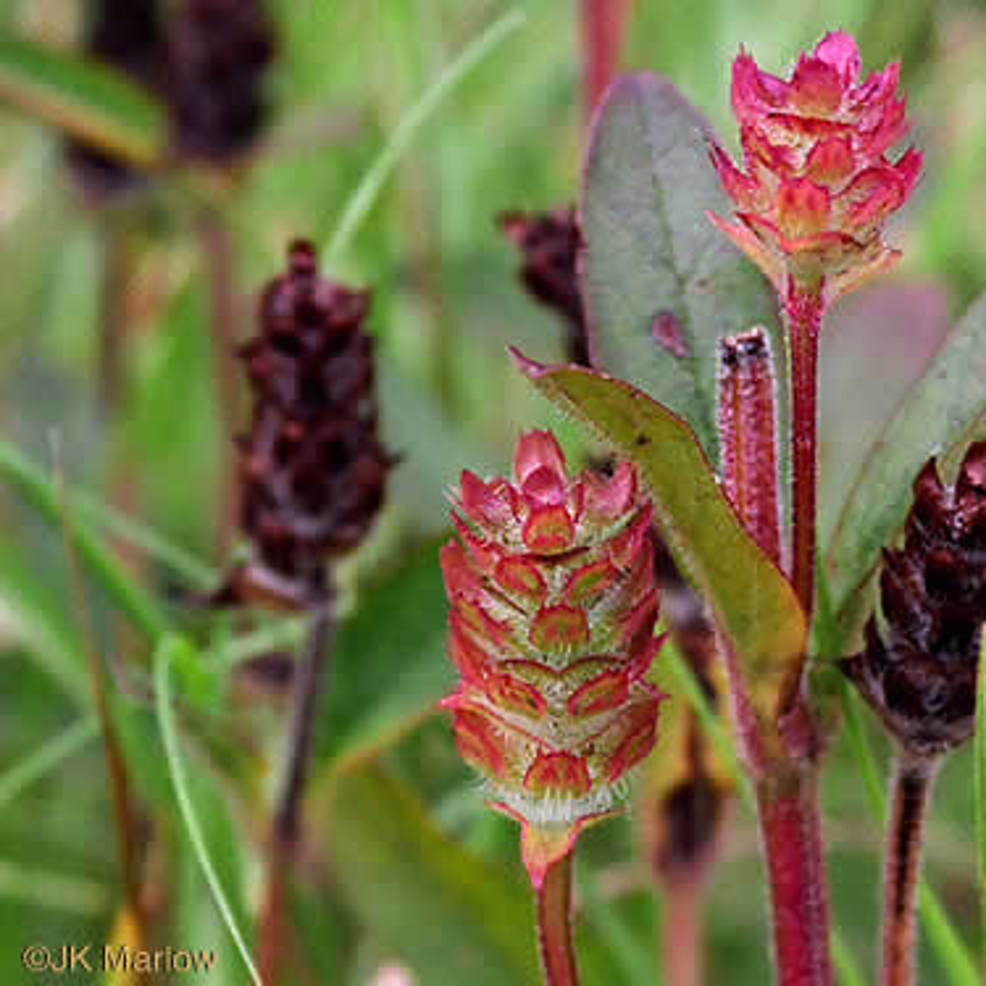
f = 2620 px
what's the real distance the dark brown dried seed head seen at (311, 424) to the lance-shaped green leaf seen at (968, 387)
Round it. 0.06m
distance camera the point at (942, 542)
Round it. 0.18m
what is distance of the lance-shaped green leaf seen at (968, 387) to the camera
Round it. 0.19m
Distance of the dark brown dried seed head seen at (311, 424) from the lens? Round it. 0.22m
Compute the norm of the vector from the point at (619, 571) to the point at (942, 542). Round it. 0.02m
